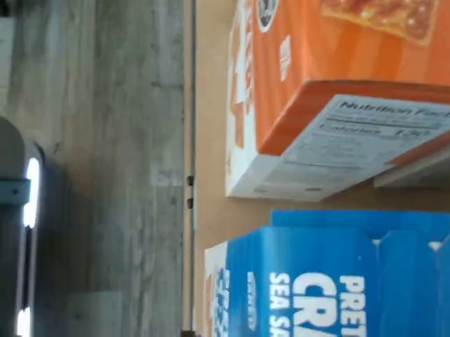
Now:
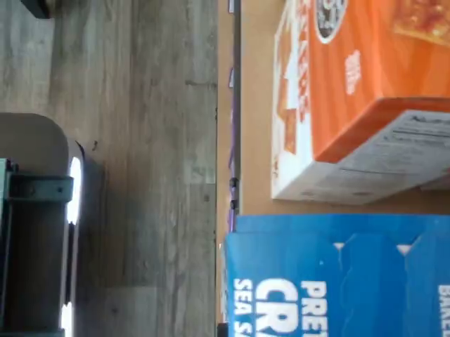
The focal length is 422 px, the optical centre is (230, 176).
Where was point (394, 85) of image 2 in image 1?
[321, 68]
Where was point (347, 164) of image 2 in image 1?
[291, 157]
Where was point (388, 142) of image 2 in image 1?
[325, 132]
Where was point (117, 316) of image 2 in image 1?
[80, 323]
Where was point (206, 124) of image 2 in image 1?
[173, 126]
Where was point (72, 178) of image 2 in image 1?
[29, 180]
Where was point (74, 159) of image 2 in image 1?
[32, 160]
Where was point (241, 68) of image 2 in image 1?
[196, 64]
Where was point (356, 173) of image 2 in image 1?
[302, 166]
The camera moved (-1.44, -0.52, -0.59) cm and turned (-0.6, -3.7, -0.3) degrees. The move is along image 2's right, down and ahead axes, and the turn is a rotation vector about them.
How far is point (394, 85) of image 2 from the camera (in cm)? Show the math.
Match in image 1: (321, 68)
Lens distortion: small
Corrected for the turn = (321, 68) rotated by (0.6, 3.7, 0.3) degrees = (351, 62)
Disparity in x = 351 - 394 = -43 px
Pixels from centre = 351 - 230 = 121 px
Depth = (focal length × move right - pixels from centre × move ahead) / disparity = (422 × (-1.44) - 121 × (-0.59)) / (-43) = (-607.68 - (-71.39)) / (-43) = -536.29 / (-43) = 12.5 cm
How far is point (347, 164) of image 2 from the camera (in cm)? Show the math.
Match in image 1: (291, 157)
Lens distortion: small
Corrected for the turn = (291, 157) rotated by (0.6, 3.7, 0.3) degrees = (319, 153)
Disparity in x = 319 - 347 = -28 px
Pixels from centre = 319 - 230 = 89 px
Depth = (focal length × move right - pixels from centre × move ahead) / disparity = (422 × (-1.44) - 89 × (-0.59)) / (-28) = (-607.68 - (-52.51)) / (-28) = -555.17 / (-28) = 19.8 cm
